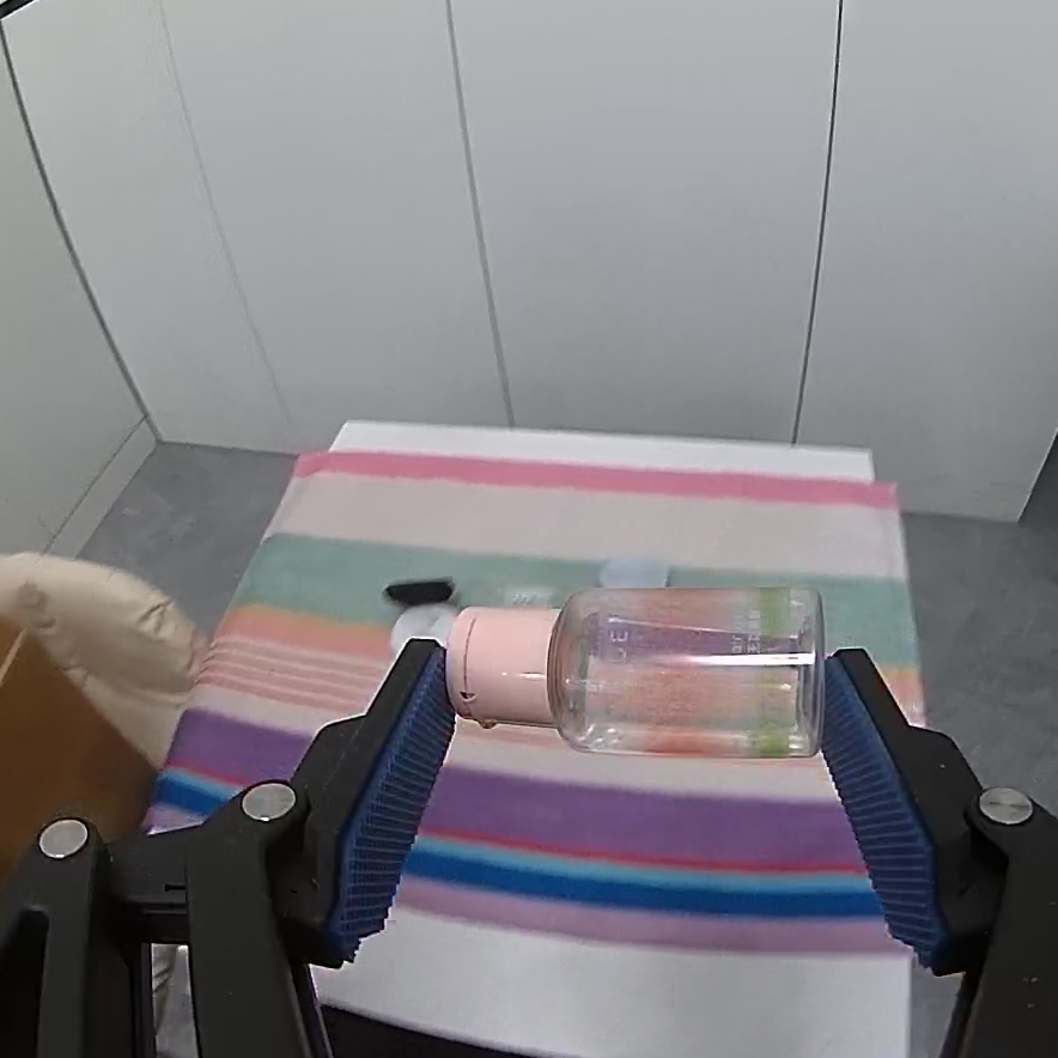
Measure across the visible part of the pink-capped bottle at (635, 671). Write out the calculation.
Physical size ~ 2.8 cm
Edges: (635, 589), (635, 751)
Apparent size = 751 - 589 = 162 px
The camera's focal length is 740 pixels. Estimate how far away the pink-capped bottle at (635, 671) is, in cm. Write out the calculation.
Distance from the camera = focal length * physical size / apparent size = 740 * 2.8 / 162 = 12.8 cm
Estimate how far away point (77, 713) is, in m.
0.388
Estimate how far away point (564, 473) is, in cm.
67.5
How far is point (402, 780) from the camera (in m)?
0.086
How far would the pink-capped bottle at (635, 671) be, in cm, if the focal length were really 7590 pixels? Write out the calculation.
Distance from the camera = focal length * physical size / apparent size = 7590 * 2.8 / 162 = 131.2 cm
